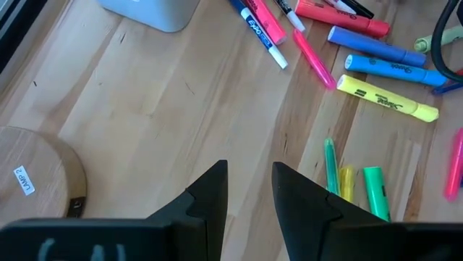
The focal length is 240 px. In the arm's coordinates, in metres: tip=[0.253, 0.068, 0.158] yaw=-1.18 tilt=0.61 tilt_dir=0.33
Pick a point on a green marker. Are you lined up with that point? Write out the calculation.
Green marker: pixel (372, 172)
Going straight down, the gripper lands at: (236, 186)
Error right in the image ≈ 0.152 m
Error up in the image ≈ 0.014 m
Image right, in the arm's axes = (cos(yaw), sin(yaw)) = (cos(-1.18), sin(-1.18)) = (0.381, -0.925)
Image up, in the arm's axes = (-sin(yaw), cos(yaw)) = (0.925, 0.381)
Move = error right × image right + error up × image up = 0.152 × (0.381, -0.925) + 0.014 × (0.925, 0.381) = (0.071, -0.135) m
Target = tip + move = (0.253, 0.068) + (0.071, -0.135) = (0.324, -0.067) m
Length of the move = √(0.071² + (-0.135)²) = 0.153 m
Lined up (within 0.02 m)? 0.153 ≥ 0.02, so no
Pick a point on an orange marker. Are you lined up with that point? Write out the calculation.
Orange marker: pixel (312, 10)
Going straight down, the gripper lands at: (236, 186)
Error right in the image ≈ 0.094 m
Error up in the image ≈ 0.212 m
Image right, in the arm's axes = (cos(yaw), sin(yaw)) = (cos(-1.18), sin(-1.18)) = (0.381, -0.925)
Image up, in the arm's axes = (-sin(yaw), cos(yaw)) = (0.925, 0.381)
Move = error right × image right + error up × image up = 0.094 × (0.381, -0.925) + 0.212 × (0.925, 0.381) = (0.232, -0.006) m
Target = tip + move = (0.253, 0.068) + (0.232, -0.006) = (0.485, 0.062) m
Length of the move = √(0.232² + (-0.006)²) = 0.232 m
Lined up (within 0.02 m)? 0.232 ≥ 0.02, so no
